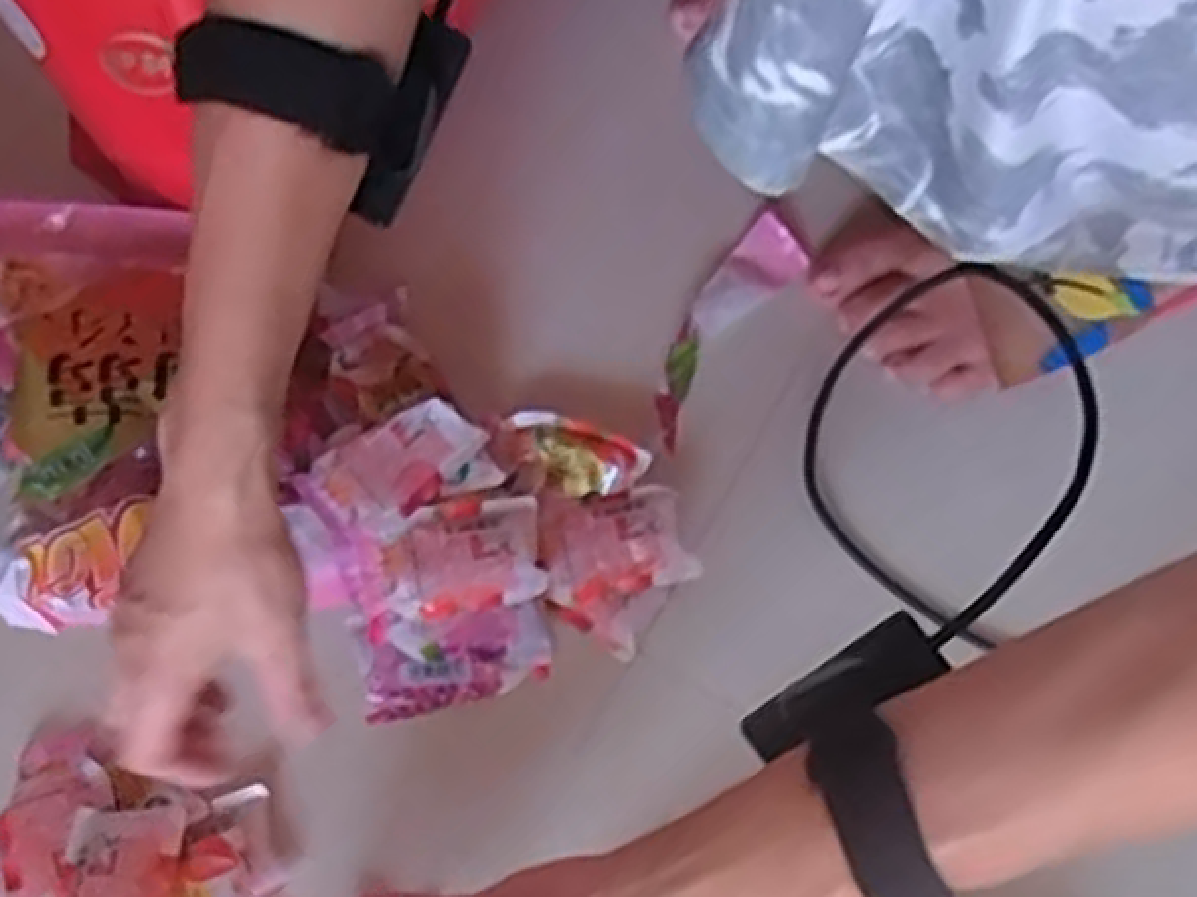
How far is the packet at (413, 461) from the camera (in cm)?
52.8
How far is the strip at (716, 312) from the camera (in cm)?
57.7
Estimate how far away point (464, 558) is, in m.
0.525
